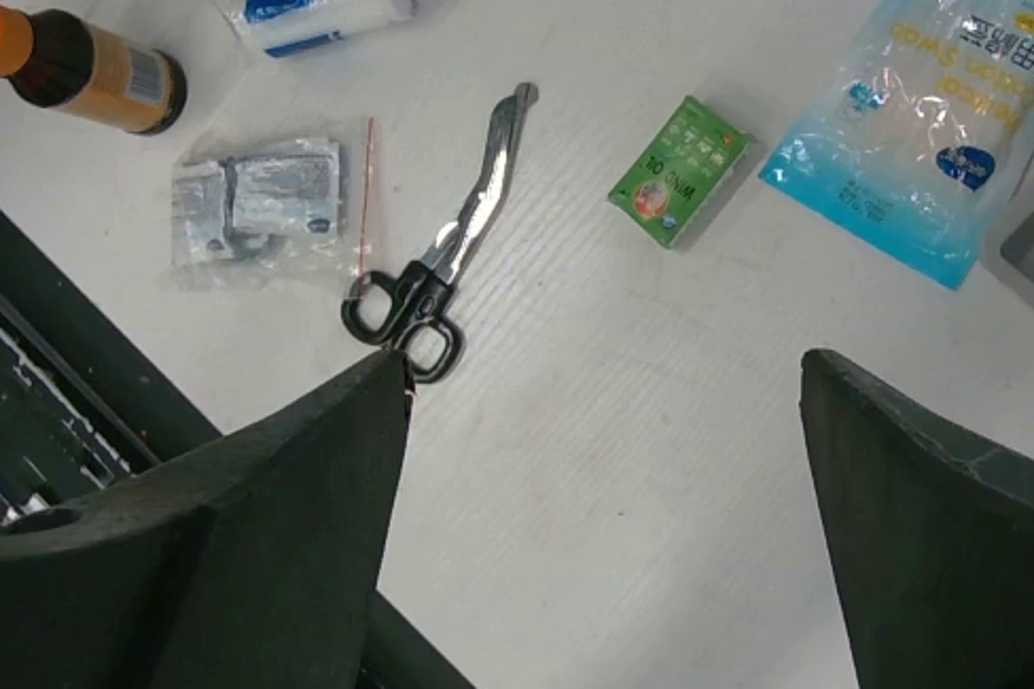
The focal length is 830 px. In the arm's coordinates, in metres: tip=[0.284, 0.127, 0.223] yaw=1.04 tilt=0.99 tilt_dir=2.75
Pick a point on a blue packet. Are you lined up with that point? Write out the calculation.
Blue packet: at (918, 143)
Spot straight below the gripper: (711, 351)
Error right in the image ≈ 0.086 m
Error up in the image ≈ 0.084 m
Image right, in the arm's axes = (cos(yaw), sin(yaw)) = (cos(1.04), sin(1.04)) = (0.506, 0.862)
Image up, in the arm's axes = (-sin(yaw), cos(yaw)) = (-0.862, 0.506)
Move = error right * image right + error up * image up = 0.086 * (0.506, 0.862) + 0.084 * (-0.862, 0.506) = (-0.029, 0.117) m
Goal = tip + move = (0.284, 0.127) + (-0.029, 0.117) = (0.255, 0.244) m
Length of the move = sqrt((-0.029)^2 + 0.117^2) = 0.121 m
Lined up (within 0.02 m)? 0.121 >= 0.02, so no
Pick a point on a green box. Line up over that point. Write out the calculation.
Green box: at (696, 151)
Spot straight below the gripper: (711, 351)
Error right in the image ≈ -0.004 m
Error up in the image ≈ 0.082 m
Image right, in the arm's axes = (cos(yaw), sin(yaw)) = (cos(1.04), sin(1.04)) = (0.506, 0.862)
Image up, in the arm's axes = (-sin(yaw), cos(yaw)) = (-0.862, 0.506)
Move = error right * image right + error up * image up = -0.004 * (0.506, 0.862) + 0.082 * (-0.862, 0.506) = (-0.073, 0.038) m
Goal = tip + move = (0.284, 0.127) + (-0.073, 0.038) = (0.211, 0.165) m
Length of the move = sqrt((-0.073)^2 + 0.038^2) = 0.082 m
Already lined up (within 0.02 m)? 0.082 >= 0.02, so no
